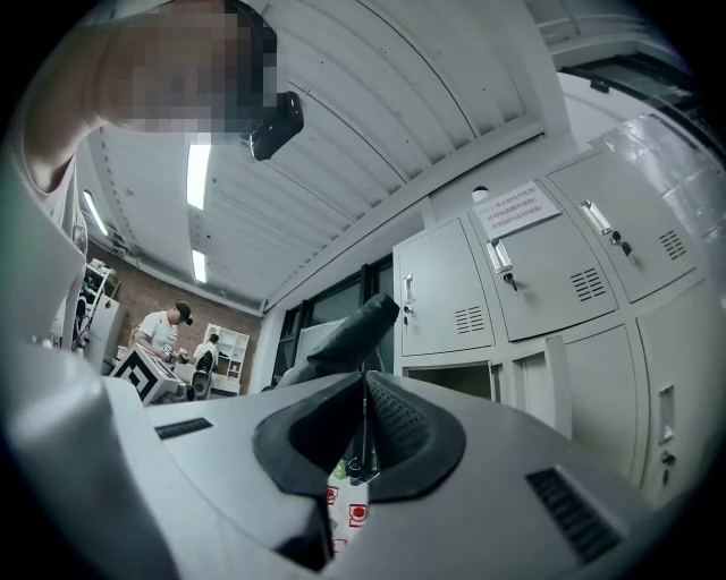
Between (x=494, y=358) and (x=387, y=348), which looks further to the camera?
(x=387, y=348)

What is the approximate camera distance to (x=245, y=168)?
4.178 ft

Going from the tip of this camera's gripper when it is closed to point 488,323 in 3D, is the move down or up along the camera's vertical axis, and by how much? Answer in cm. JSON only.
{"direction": "down", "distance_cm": 3.2}

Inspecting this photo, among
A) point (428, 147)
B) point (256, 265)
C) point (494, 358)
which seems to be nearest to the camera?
point (494, 358)

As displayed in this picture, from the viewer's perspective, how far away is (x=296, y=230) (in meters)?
2.070

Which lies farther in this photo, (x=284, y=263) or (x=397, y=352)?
(x=284, y=263)

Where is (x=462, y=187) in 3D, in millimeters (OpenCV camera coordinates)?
(758, -780, 1116)

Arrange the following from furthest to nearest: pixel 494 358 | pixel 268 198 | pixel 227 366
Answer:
pixel 227 366 > pixel 268 198 > pixel 494 358

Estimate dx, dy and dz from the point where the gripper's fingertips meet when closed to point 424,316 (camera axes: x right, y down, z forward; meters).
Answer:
(0.186, 0.033, 0.385)

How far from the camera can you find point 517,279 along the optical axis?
12.77 inches

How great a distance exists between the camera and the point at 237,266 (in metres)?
2.848

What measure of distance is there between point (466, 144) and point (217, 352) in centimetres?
529.0

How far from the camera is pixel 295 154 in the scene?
1231 mm

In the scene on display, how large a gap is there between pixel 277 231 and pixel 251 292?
2575 millimetres

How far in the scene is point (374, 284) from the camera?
2.080 metres

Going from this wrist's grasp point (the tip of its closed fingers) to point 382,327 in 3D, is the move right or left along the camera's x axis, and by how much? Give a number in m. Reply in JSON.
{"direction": "right", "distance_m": 0.035}

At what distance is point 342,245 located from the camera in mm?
2044

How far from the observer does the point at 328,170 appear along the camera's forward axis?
1384 mm

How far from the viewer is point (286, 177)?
142.2 cm

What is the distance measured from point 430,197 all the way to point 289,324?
11.770 ft

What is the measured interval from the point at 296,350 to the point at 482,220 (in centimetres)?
314.3

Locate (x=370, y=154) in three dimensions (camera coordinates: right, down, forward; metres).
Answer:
(0.050, -1.133, 1.243)

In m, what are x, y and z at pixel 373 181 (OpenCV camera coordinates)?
(0.088, -1.006, 1.474)

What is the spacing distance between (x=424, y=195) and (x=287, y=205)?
1444mm

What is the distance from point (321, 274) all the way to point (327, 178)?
1.330 meters

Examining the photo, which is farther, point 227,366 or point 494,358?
point 227,366

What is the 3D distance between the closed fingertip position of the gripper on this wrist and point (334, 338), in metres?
0.124
